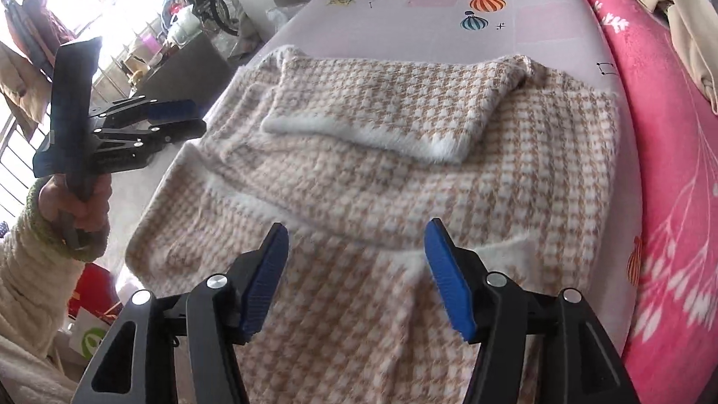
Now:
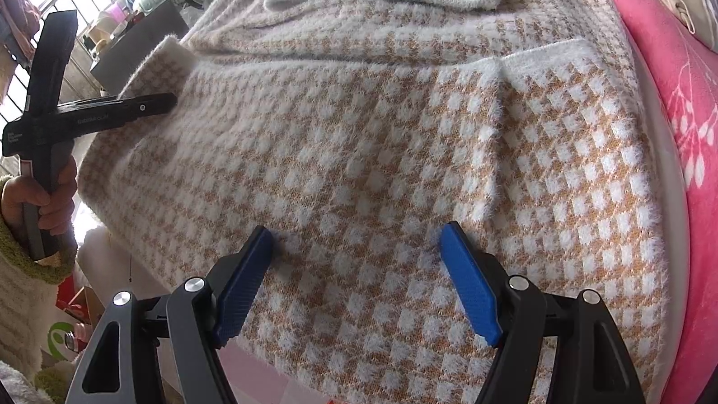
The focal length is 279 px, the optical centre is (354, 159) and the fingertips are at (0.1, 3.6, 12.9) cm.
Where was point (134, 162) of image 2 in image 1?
[169, 262]
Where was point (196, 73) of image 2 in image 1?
[210, 189]
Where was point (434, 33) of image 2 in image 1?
[382, 214]
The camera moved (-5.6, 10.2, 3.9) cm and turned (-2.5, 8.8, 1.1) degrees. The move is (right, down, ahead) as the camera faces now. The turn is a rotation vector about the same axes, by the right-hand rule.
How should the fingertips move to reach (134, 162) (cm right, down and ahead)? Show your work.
Match in image 1: (169, 262)
Lens distortion: too large to triangulate
Depth ≈ 16.7 cm
Right of the camera ≈ -17.2 cm
Down from the camera ≈ 0.2 cm
Offset = (right, down, depth) - fingertips = (-17.2, 0.2, 16.7) - (0.1, 3.6, 12.9) = (-17.3, -3.4, 3.8) cm
If I closed now, would that point be between the fingertips? no
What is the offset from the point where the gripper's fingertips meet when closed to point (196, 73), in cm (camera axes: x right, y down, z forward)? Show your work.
Match in image 1: (210, 189)
Lens distortion: too large to triangulate
Depth ≈ 21.2 cm
Right of the camera ≈ -14.2 cm
Down from the camera ≈ -7.7 cm
Offset = (right, down, depth) - fingertips = (-14.2, -7.7, 21.2) - (0.1, 3.6, 12.9) = (-14.3, -11.3, 8.3) cm
If I closed now, would that point be between the fingertips? no
